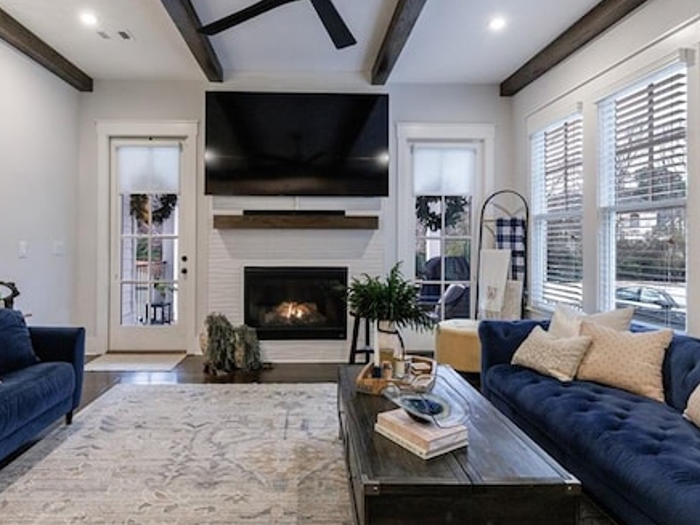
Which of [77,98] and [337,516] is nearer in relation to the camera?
[337,516]

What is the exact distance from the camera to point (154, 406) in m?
3.37

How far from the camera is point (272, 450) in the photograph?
2.73 m

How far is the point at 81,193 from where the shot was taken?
484 cm

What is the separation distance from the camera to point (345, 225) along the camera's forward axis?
4.90 meters

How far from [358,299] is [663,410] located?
5.06 feet

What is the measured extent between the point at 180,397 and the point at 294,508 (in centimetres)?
179

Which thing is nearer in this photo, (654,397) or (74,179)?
(654,397)

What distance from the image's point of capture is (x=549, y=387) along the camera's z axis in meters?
2.70

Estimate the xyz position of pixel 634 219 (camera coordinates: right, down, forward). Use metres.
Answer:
(1.97, -0.31, 3.43)

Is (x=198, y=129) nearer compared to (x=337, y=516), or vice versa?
(x=337, y=516)

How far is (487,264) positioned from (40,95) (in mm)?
4600

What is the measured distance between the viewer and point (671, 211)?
3.09m

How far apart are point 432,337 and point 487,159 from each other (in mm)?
2034

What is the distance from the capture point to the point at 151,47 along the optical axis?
401 cm

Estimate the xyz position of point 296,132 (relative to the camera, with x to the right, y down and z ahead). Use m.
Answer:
(-0.56, -1.34, 4.76)

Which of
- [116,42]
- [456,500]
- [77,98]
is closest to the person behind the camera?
[456,500]

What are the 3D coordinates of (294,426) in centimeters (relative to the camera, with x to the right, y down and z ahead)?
(-37, 107, 310)

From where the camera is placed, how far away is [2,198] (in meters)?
3.60

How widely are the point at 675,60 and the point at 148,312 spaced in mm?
4954

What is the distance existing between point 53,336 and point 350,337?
111 inches

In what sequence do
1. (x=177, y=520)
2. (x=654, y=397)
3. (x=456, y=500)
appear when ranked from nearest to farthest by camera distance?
(x=456, y=500) → (x=177, y=520) → (x=654, y=397)

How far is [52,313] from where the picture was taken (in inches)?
173
